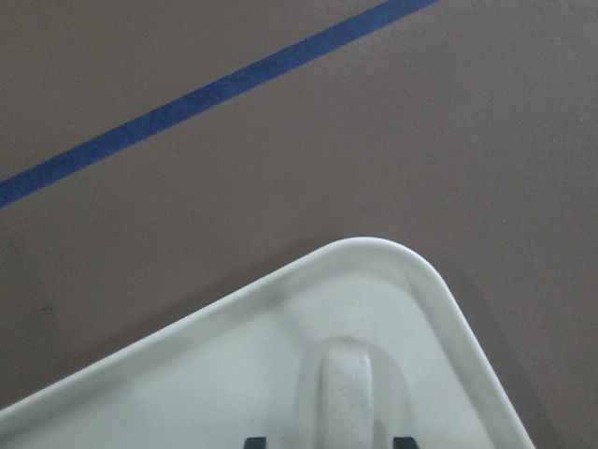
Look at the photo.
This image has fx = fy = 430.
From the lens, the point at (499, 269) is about 0.173 metres away.
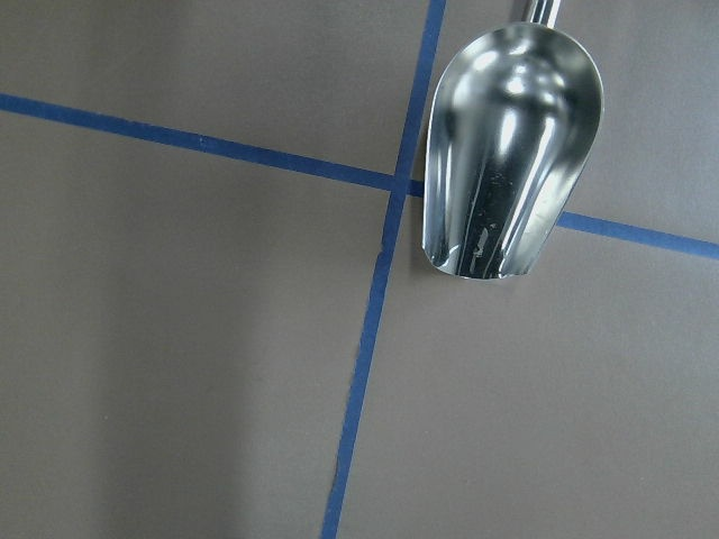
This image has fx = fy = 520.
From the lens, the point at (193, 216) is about 0.319 metres away.
